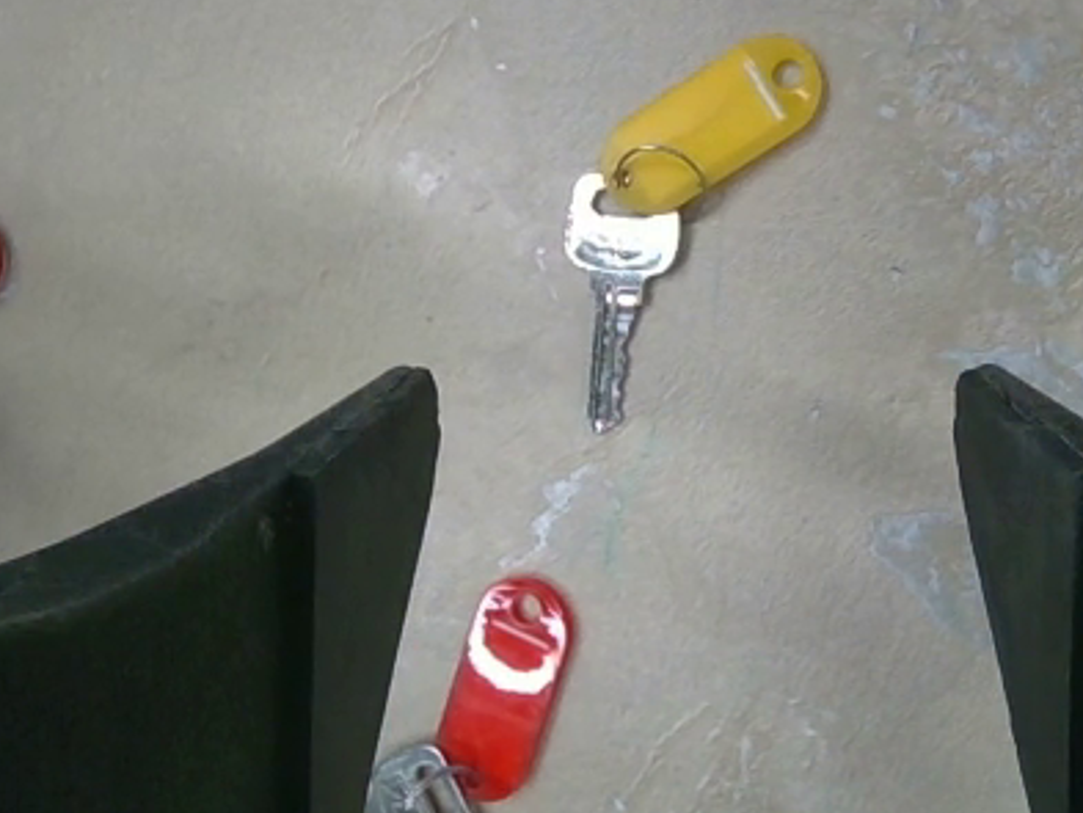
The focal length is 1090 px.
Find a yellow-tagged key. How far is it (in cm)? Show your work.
Location: (753, 95)
Opposite edges: (609, 190), (813, 60)
Span in the image = √((813 - 609)² + (190 - 60)²) = 242 px
Real span ≈ 4.9 cm
Depth = focal length × real span / span in the image = 1090 × 4.9 / 242 = 22.1 cm
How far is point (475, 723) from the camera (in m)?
0.23
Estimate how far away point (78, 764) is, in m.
0.07
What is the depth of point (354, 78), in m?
0.24
